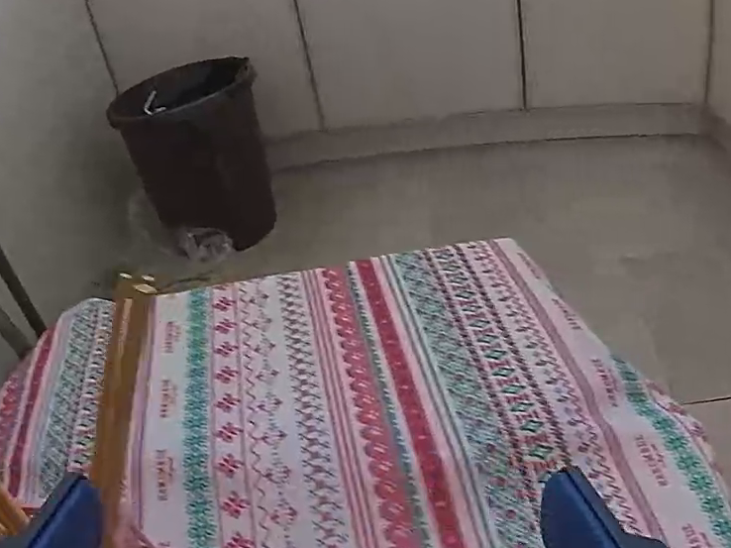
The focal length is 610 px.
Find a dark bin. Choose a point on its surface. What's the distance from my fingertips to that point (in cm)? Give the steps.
Where the fingertips would meet: at (328, 486), depth ≈ 12.9 cm
Dark bin: at (187, 126), depth ≈ 89.2 cm
Forward = object depth - fingertip depth = 89.2 - 12.9 = 76.3 cm
Right of the fingertips ≈ -21.0 cm
Down from the fingertips ≈ -33.1 cm
Straight-line distance = √(forward² + right² + down²) = √(76.3² + (-21.0)² + (-33.1)²) = 85.8 cm
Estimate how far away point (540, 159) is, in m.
1.14
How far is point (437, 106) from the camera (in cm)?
113.5
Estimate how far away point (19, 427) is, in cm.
47.2
